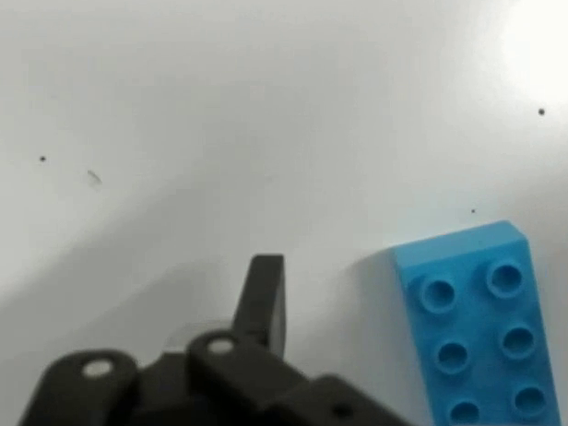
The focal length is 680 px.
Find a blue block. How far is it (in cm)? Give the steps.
Position in the image: (482, 332)
Edges: (416, 349), (543, 323)
Apparent size = √((543 - 416)² + (349 - 323)²) = 130 px
Physical size ≈ 3.4 cm
Depth = focal length · physical size / apparent size = 680 · 3.4 / 130 = 17.8 cm
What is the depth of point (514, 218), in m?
0.188
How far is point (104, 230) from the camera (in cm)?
18.9
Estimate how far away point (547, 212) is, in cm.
18.7
